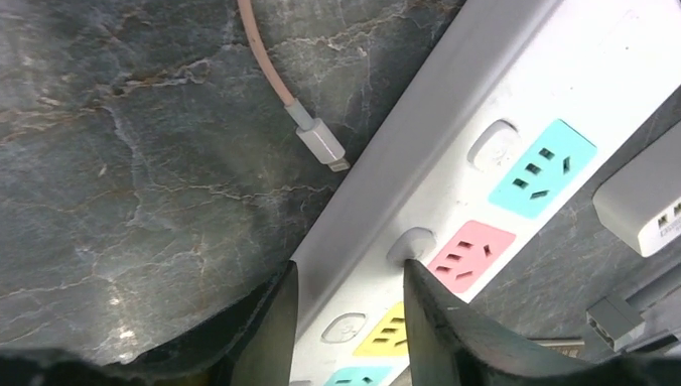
Of the point at column 586, row 141 and the point at column 506, row 367, the one in front from the camera's view is the point at column 506, row 367.
Measured from the camera, the closer of the point at column 673, row 209 and the point at column 336, row 288 is the point at column 336, row 288.
The estimated depth of the point at column 55, row 63 from the camera is 10 centimeters.
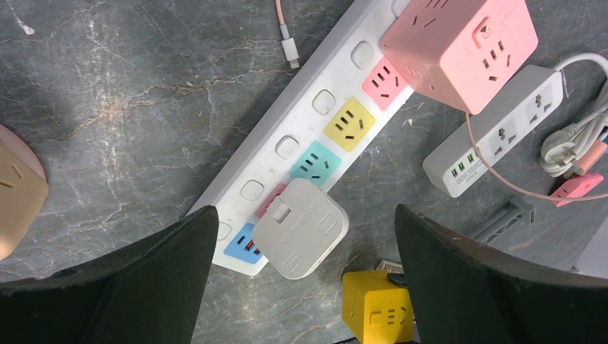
Of the point at column 157, row 265 and the point at column 76, row 112, the one in front from the camera's view is the point at column 157, row 265.
Measured from the camera, the closer of the point at column 475, row 168 and the point at column 323, row 294 is the point at column 475, row 168.
The estimated depth of the point at column 299, row 146 from the camera is 23 centimeters.
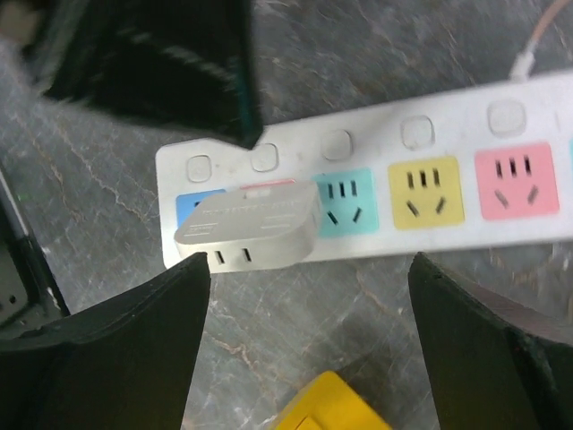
Of the point at column 440, row 338 and the point at column 266, row 367, the one in front from the camera's view is the point at column 440, row 338.
Measured from the camera, the closer of the point at column 29, row 302 and the point at column 458, row 383 is the point at column 458, row 383.
The estimated depth of the point at column 483, row 38 from the camera is 21 centimeters.
